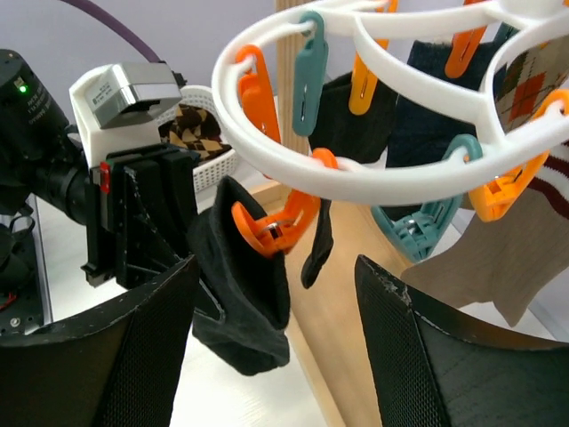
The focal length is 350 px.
[request] If I'm looking through this camera, how far away is the spot at pixel 303,94 (metres)? Number only.
[reply] 0.210
[request] Need depth of the spot at pixel 148,309 from the camera. Answer in metres. Number only.
[reply] 0.094
[request] How far into the scene is the spot at pixel 175,213, counting from the camera (metres)? Number only.
[reply] 0.249
[request] How far off is the spot at pixel 186,93 from whoever took this picture (metres)? Number only.
[reply] 0.756
[request] Is it the spot at pixel 391,96 or the spot at pixel 197,395 that's farther from the camera?
[reply] spot at pixel 197,395
[request] Please give distance of the spot at pixel 197,395 from the spot at pixel 186,93. Answer in metres. Number only.
[reply] 0.592
[request] Estimate the distance between the camera and the spot at pixel 134,344. Answer in metres. Number only.
[reply] 0.085
[request] distance from the spot at pixel 175,213 to the spot at pixel 303,94 (metres)? Number only.
[reply] 0.121
